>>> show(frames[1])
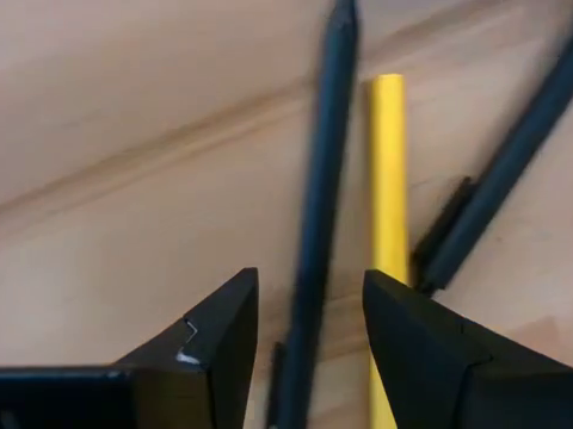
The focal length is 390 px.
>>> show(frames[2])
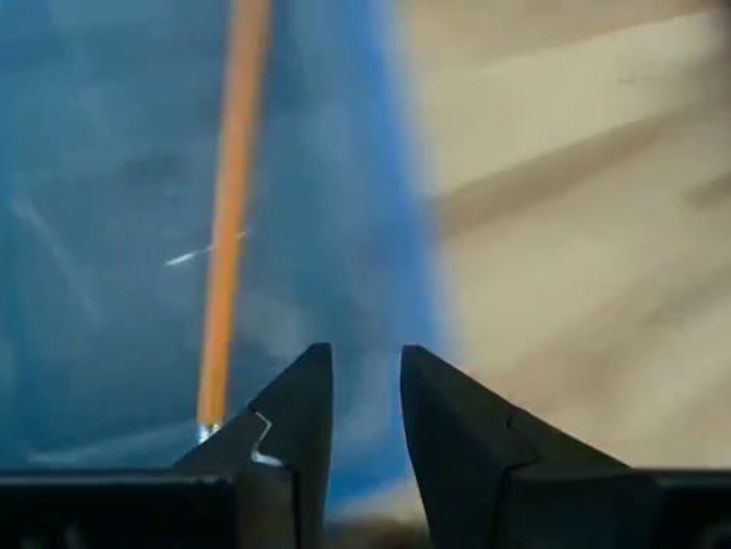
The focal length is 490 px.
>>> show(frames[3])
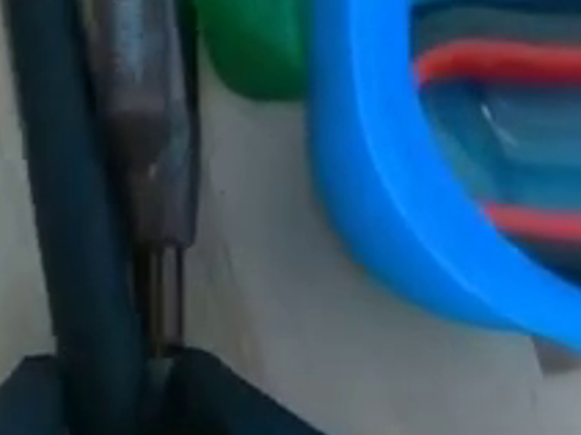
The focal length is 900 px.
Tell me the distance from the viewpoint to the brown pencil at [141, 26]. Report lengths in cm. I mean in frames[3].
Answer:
I'd estimate 8.5cm.
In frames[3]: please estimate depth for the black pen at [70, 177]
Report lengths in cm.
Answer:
About 8.4cm.
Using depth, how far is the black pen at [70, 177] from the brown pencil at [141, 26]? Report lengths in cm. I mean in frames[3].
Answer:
Somewhere around 1.6cm.
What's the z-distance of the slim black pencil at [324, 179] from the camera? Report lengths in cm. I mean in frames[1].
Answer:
I'd say 12.4cm.
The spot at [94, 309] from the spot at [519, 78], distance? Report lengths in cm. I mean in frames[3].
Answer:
Somewhere around 4.7cm.
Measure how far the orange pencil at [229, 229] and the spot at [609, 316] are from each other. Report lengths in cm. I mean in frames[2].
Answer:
Best guess: 16.6cm.
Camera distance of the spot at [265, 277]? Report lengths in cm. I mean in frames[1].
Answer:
The depth is 13.4cm.
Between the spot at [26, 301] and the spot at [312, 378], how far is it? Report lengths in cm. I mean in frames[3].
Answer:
Close to 3.0cm.
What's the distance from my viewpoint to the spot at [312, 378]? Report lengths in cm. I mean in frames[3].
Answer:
It's 9.4cm away.
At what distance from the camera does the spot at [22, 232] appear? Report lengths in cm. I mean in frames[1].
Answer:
About 11.9cm from the camera.
